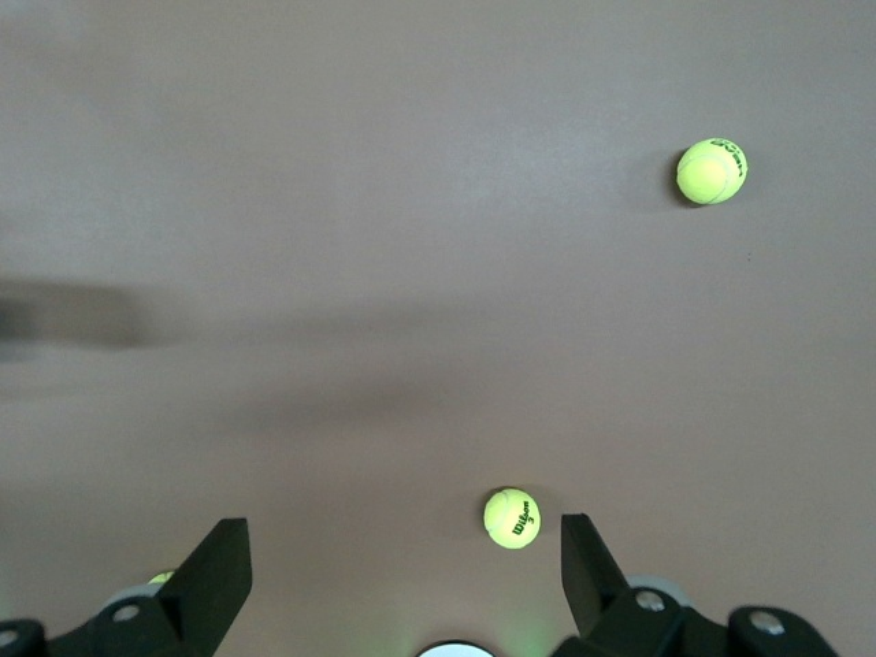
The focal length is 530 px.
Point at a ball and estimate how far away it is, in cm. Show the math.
Location: (512, 520)
Edges: (512, 487), (512, 549)
Size in the image = 549 − 487 = 62 px
Real size ≈ 7.1 cm
Distance = focal length × real size / size in the image = 530 × 7.1 / 62 = 60.7 cm
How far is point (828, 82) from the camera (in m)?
0.563
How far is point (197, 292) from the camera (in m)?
0.635
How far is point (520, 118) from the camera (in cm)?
58.1
